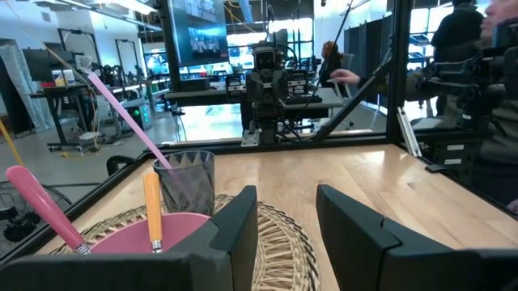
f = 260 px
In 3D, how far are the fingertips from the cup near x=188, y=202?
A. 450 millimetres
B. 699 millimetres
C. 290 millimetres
C
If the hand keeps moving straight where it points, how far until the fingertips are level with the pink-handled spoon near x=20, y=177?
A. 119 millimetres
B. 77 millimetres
A
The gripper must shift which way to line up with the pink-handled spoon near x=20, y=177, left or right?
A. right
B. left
B
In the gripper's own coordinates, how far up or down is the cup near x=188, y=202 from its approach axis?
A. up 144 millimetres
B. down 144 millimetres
B
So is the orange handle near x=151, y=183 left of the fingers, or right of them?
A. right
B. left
B
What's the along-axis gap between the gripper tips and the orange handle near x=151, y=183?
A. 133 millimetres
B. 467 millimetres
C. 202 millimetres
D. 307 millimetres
C
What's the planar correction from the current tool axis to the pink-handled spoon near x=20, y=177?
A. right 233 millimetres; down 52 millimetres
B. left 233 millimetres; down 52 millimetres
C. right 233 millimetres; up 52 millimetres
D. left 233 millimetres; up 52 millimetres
B
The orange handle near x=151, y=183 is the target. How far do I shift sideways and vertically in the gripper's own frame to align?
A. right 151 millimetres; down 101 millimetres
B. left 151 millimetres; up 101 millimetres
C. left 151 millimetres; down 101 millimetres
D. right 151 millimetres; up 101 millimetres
C
